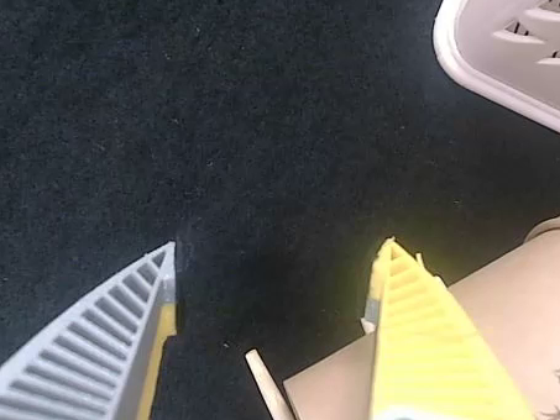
Query: Estimate depth: pixel (392, 142). Use m.
Result: 0.188
Query: Looking at this photo, what's the depth of pixel (304, 82)? Use m.
Result: 0.184
Query: distance from camera to pixel (152, 43)? Use m.
Result: 0.175
Query: How far into the scene is pixel (440, 271), counting from the camera? Use m.
Result: 0.187
Query: How far apart are pixel (152, 43) and pixel (48, 321) in real space, point to point? Use m.
Result: 0.091
Query: Pixel (45, 166) is how far from the camera? Use m.
Result: 0.165
